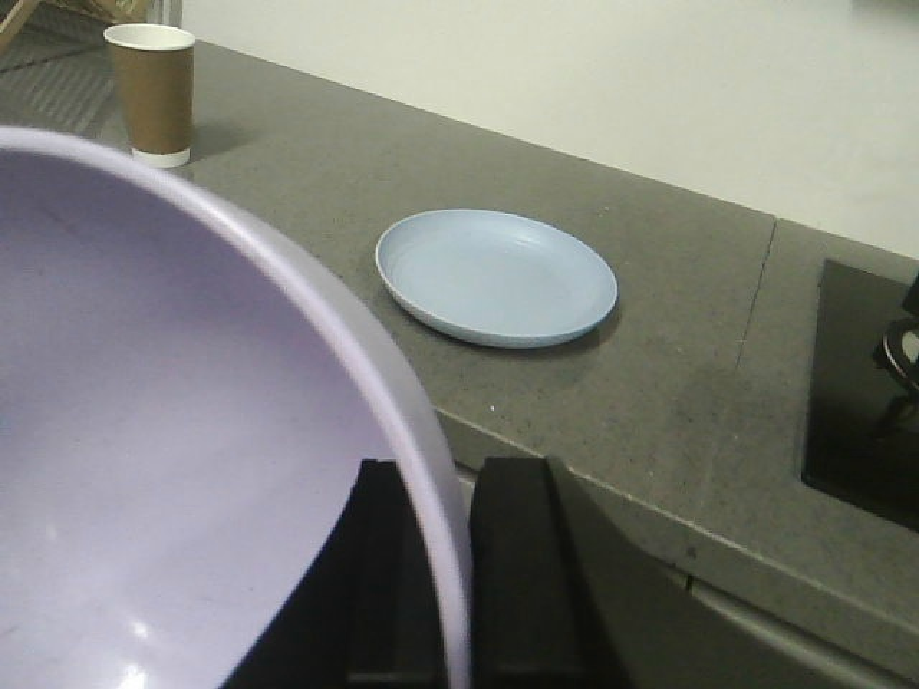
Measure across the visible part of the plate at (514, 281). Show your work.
Real size ~ 21.7 cm
Opposite edges: (376, 257), (615, 300)
Size in the image = sqrt((615 - 376)**2 + (300 - 257)**2) = 243 px
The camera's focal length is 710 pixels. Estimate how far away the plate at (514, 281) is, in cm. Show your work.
Distance from the camera = focal length * real size / size in the image = 710 * 21.7 / 243 = 63.4 cm
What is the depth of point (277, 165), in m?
0.842
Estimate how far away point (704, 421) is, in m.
0.556
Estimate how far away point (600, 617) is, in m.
0.073
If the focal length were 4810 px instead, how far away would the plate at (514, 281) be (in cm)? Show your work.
Distance from the camera = focal length * real size / size in the image = 4810 * 21.7 / 243 = 429.5 cm
